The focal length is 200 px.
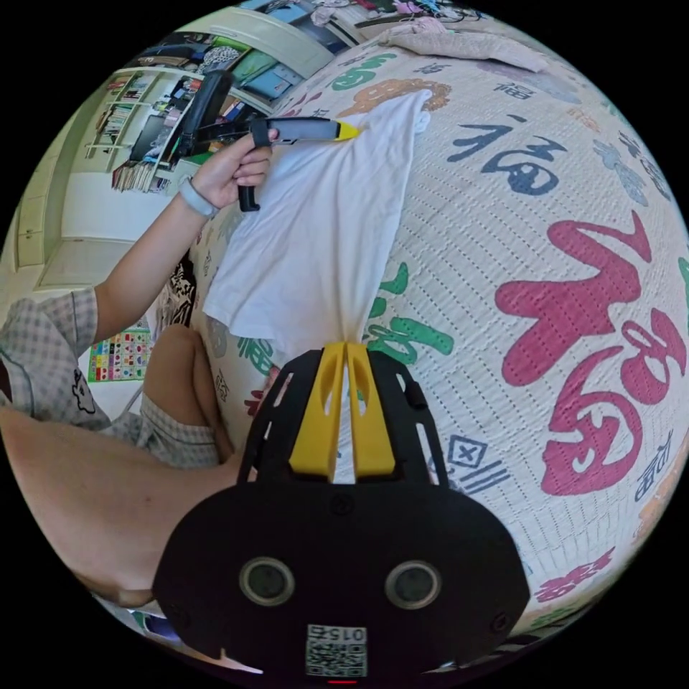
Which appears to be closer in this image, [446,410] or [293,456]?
[293,456]

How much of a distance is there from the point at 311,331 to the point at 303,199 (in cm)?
15.3

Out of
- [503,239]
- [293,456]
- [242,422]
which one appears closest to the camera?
[293,456]

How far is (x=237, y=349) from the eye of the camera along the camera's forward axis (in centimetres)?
30.1

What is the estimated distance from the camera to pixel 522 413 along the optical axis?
3.60 inches

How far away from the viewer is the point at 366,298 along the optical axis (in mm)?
151

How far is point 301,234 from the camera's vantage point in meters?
0.19

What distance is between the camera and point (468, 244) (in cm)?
10.6

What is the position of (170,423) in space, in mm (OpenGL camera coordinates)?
(-351, -145, -296)

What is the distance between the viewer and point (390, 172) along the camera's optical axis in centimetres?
13.1

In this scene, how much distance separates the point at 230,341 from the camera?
31.3 cm

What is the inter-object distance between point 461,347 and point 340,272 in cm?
11.2

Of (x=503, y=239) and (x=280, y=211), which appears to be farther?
(x=280, y=211)

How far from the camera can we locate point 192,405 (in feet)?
1.17

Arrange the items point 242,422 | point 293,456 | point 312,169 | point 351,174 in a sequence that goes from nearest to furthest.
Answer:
1. point 293,456
2. point 351,174
3. point 312,169
4. point 242,422

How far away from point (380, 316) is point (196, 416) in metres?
0.44

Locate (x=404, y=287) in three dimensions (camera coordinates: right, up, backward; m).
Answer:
(0.041, 0.045, -0.134)

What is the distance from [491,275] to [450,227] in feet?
0.14

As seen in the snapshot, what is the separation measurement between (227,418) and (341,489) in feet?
1.38

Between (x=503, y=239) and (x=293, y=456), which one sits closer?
(x=293, y=456)

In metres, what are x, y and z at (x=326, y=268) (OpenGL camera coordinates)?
(-0.018, 0.075, -0.175)

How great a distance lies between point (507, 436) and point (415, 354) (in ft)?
0.27

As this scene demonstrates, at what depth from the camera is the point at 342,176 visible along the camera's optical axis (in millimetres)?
157
